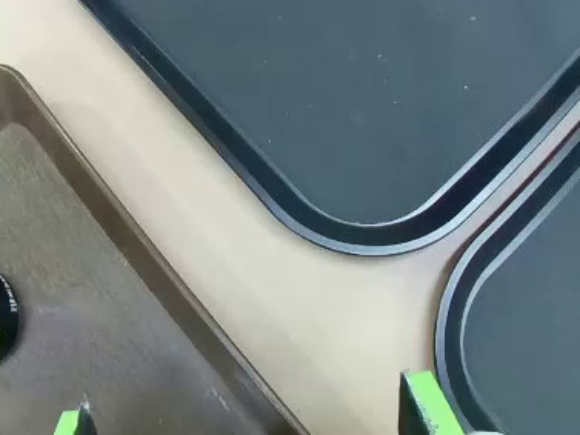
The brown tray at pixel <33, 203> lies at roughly 25.1 centimetres from the camera.
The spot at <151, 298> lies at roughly 24.3 centimetres from the camera.
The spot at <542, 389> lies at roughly 22.9 centimetres from the camera.
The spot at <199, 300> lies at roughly 24.0 centimetres from the camera.
